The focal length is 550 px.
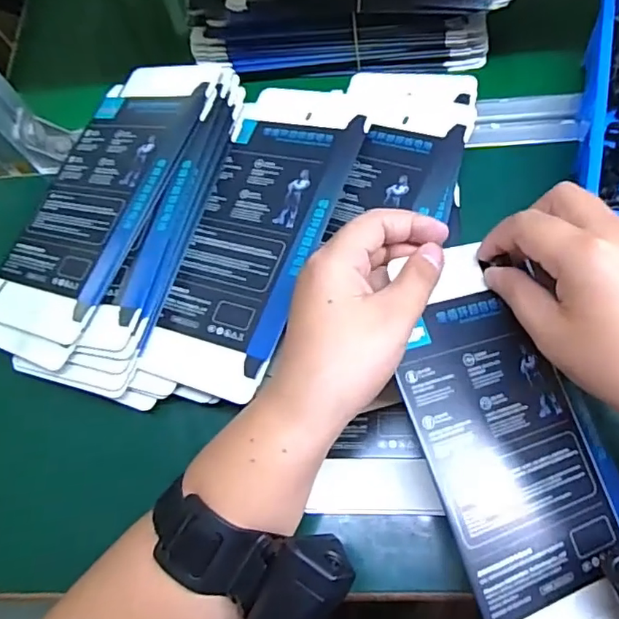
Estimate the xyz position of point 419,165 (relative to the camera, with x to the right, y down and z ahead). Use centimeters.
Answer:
(7.5, -9.6, 37.3)

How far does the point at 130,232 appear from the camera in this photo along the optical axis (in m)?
0.372

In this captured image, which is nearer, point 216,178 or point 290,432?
point 290,432

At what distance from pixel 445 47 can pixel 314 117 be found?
120 millimetres

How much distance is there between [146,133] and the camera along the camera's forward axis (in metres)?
0.412

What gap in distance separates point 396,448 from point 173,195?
21.9cm

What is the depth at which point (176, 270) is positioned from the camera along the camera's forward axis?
367 mm

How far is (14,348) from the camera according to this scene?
0.387m

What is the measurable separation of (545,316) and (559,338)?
0.013 metres

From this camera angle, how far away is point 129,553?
266 mm

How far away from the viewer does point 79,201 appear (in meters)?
0.411

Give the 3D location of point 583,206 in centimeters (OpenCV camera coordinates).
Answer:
(13.4, -5.0, 26.3)

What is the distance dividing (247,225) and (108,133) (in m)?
0.149

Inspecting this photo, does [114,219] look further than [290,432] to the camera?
Yes

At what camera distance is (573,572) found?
0.856 feet

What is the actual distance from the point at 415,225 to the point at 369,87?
0.171m

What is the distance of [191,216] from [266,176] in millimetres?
57

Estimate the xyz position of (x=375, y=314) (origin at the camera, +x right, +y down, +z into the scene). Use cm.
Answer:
(3.2, 0.3, 26.1)

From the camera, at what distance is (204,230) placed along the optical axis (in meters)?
0.376

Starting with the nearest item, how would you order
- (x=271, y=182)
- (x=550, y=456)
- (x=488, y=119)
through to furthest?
(x=550, y=456), (x=271, y=182), (x=488, y=119)

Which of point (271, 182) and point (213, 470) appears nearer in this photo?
point (213, 470)

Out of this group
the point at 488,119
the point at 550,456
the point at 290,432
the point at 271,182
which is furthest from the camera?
the point at 488,119

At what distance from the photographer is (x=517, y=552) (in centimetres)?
26.0
